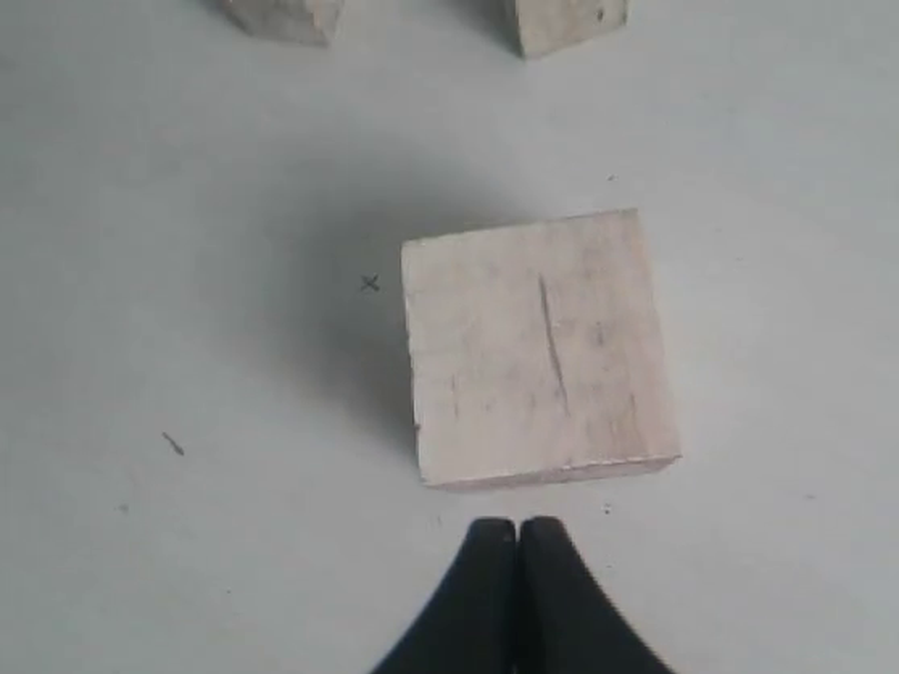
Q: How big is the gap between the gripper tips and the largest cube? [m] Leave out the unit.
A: 0.126
